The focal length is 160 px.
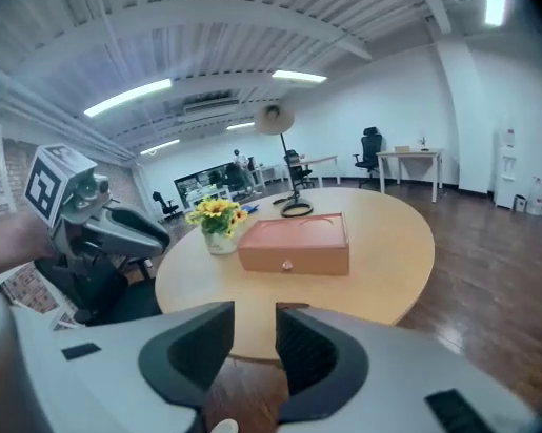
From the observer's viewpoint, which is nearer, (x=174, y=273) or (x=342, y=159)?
(x=174, y=273)

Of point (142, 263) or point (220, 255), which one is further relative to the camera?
point (142, 263)

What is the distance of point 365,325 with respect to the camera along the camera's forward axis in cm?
6.2

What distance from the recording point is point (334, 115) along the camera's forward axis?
3.922 meters

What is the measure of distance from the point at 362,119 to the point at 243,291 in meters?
4.758

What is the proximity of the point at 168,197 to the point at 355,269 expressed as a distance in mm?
5455

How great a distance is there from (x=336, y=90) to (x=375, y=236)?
4.984 metres

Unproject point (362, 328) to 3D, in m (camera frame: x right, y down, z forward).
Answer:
(0.044, 0.051, 0.059)

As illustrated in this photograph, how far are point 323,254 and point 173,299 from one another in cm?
36.9

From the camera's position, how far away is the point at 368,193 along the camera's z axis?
704mm

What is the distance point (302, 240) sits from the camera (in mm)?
323

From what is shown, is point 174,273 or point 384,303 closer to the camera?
point 384,303

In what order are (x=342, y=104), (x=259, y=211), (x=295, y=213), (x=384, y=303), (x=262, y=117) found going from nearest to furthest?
1. (x=384, y=303)
2. (x=262, y=117)
3. (x=295, y=213)
4. (x=259, y=211)
5. (x=342, y=104)

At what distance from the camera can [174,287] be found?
365 millimetres

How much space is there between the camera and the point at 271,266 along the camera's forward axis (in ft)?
1.134

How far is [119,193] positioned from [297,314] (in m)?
4.746

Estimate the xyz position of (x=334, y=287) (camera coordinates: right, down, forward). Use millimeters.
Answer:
(121, 132, 275)

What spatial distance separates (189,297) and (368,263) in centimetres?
41.4

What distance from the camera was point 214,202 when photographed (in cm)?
44.1

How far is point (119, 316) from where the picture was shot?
57.4 cm

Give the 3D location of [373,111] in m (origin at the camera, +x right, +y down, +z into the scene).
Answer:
(2.520, -2.561, 3.206)

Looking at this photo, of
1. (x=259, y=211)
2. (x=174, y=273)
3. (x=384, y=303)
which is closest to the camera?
(x=384, y=303)

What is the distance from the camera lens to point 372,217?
0.491 metres
